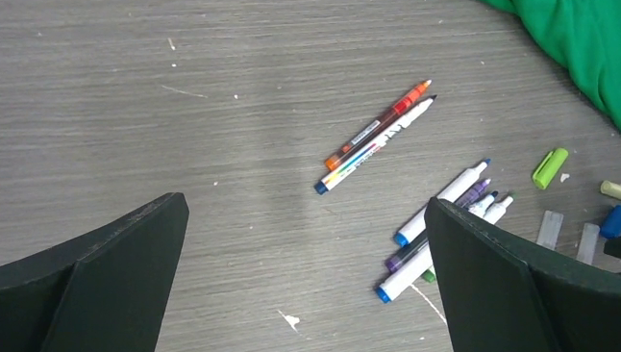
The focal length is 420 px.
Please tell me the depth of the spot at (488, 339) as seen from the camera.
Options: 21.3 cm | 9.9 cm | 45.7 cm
9.9 cm
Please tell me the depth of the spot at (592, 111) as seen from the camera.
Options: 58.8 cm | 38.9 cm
38.9 cm
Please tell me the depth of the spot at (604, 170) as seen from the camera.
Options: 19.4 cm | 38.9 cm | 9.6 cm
38.9 cm
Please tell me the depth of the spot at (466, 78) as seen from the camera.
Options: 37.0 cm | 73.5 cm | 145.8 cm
37.0 cm
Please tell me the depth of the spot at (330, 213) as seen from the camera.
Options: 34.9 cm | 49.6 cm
34.9 cm
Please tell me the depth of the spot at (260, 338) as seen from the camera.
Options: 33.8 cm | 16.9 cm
33.8 cm
